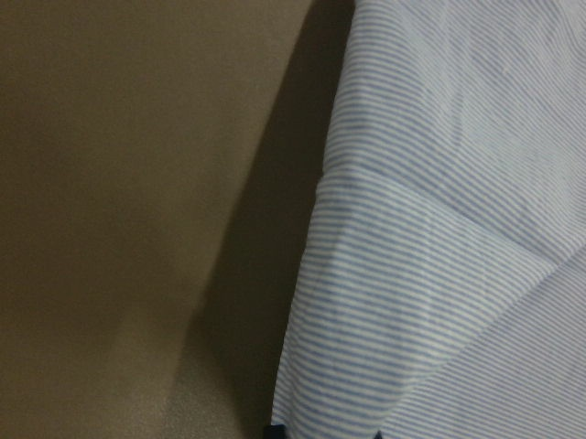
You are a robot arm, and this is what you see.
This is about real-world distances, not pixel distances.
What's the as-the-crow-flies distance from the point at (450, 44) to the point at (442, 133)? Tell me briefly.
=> 4.9 cm
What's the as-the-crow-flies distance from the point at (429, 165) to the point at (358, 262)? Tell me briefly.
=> 5.2 cm
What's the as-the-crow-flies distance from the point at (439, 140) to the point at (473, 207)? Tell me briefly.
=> 3.2 cm
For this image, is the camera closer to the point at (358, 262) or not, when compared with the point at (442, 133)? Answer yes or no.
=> yes
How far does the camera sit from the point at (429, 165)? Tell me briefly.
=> Somewhere near 16.3 cm.
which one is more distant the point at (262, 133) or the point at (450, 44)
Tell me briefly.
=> I think the point at (450, 44).
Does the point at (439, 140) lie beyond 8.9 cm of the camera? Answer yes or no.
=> yes
